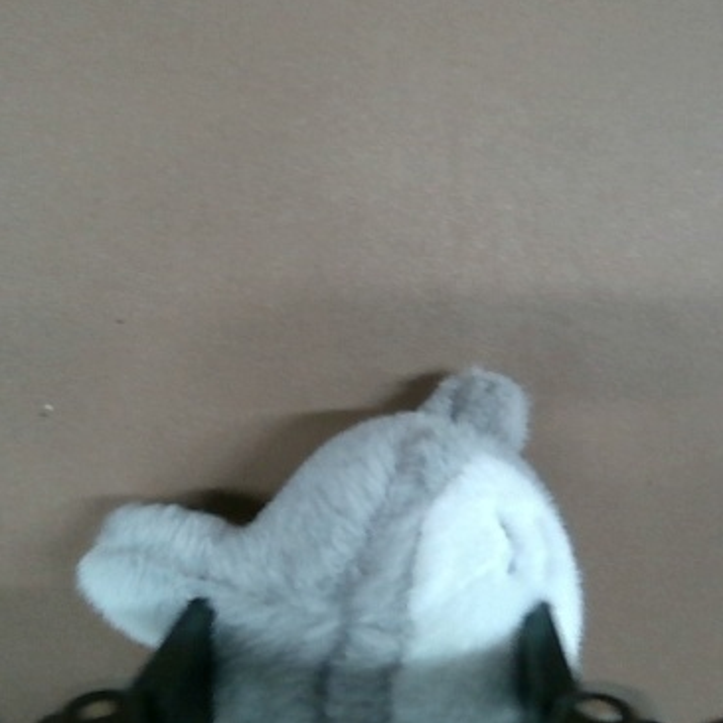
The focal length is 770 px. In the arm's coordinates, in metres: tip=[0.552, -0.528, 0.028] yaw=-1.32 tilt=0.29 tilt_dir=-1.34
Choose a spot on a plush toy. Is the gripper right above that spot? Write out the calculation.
Plush toy: at (372, 599)
Going straight down, the gripper lands at: (367, 665)
Error right in the image ≈ -0.004 m
Error up in the image ≈ 0.023 m
Image right, in the arm's axes = (cos(yaw), sin(yaw)) = (cos(-1.32), sin(-1.32)) = (0.248, -0.969)
Image up, in the arm's axes = (-sin(yaw), cos(yaw)) = (0.969, 0.248)
Move = error right × image right + error up × image up = -0.004 × (0.248, -0.969) + 0.023 × (0.969, 0.248) = (0.021, 0.010) m
Target = tip + move = (0.552, -0.528) + (0.021, 0.010) = (0.573, -0.518) m
Distance to move = √(0.021² + 0.010²) = 0.023 m
Lined up (within 0.02 m)? 0.023 ≥ 0.02, so no
